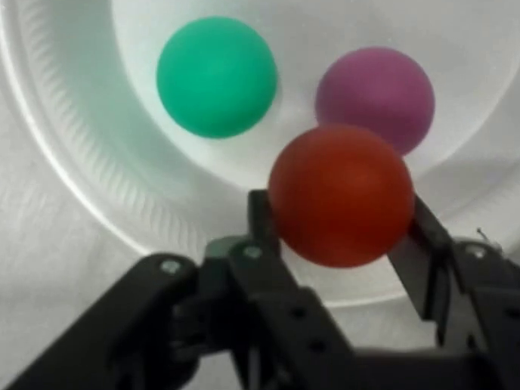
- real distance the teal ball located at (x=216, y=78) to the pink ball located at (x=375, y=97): 4.9 centimeters
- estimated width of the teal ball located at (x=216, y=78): 4.0 centimeters
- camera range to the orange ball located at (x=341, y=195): 13.6 centimeters
